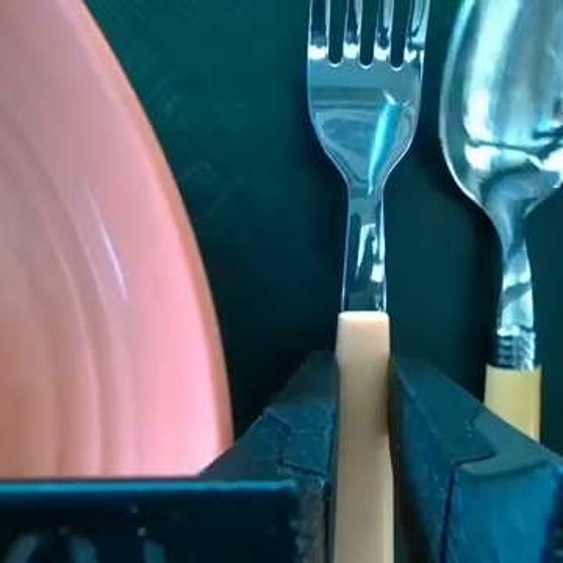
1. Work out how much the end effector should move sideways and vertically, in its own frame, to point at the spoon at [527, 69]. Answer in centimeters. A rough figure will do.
The alignment correction needed for the spoon at [527, 69] in the tool frame is 4 cm to the right and 6 cm up.
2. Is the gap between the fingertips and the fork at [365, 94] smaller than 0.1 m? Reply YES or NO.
YES
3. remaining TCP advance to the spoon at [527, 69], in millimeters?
The spoon at [527, 69] is 30 mm ahead.
